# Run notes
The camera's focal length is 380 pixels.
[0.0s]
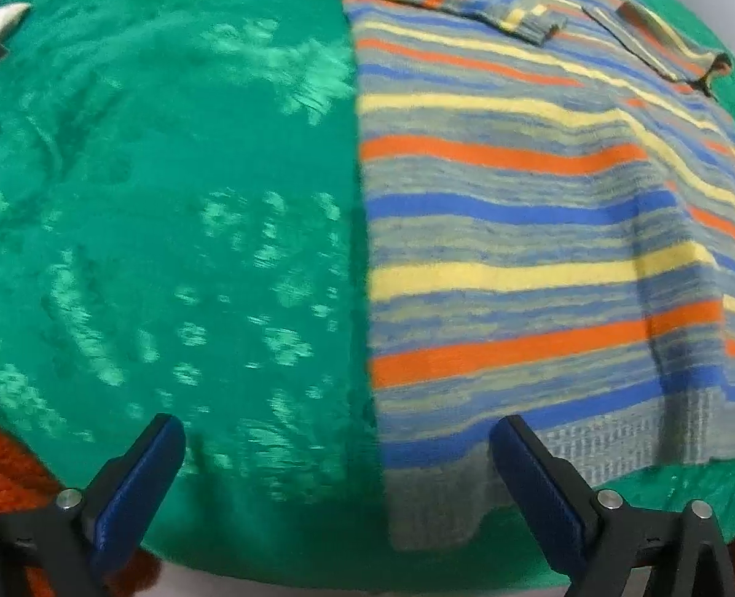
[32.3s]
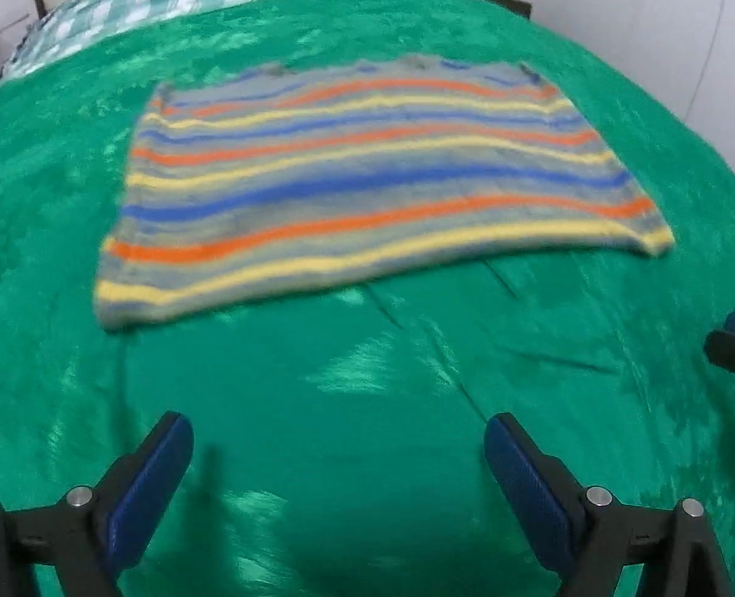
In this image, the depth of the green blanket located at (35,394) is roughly 13 cm.
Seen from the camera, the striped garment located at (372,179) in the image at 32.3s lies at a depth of 21 cm.
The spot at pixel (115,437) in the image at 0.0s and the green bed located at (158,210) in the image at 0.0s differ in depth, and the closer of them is the spot at pixel (115,437) in the image at 0.0s.
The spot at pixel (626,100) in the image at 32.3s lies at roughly 38 cm from the camera.
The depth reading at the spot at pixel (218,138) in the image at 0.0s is 14 cm.
